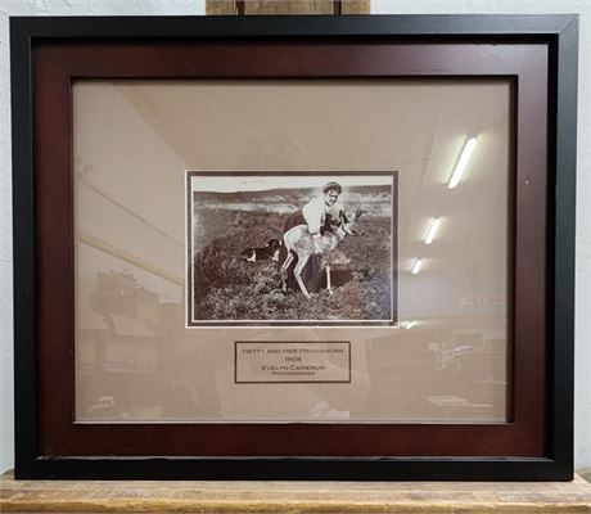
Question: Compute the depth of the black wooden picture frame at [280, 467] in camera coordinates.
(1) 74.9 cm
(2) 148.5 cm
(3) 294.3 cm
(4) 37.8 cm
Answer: 1

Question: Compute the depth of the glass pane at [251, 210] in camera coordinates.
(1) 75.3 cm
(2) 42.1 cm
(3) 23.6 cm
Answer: 1

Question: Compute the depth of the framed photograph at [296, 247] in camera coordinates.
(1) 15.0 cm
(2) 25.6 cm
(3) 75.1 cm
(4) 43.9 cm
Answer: 3

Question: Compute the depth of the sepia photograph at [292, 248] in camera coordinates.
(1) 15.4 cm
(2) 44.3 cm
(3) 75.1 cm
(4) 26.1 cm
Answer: 3

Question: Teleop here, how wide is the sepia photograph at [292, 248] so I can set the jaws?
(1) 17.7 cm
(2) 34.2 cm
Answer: 1

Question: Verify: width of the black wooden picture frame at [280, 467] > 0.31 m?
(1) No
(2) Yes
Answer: 2

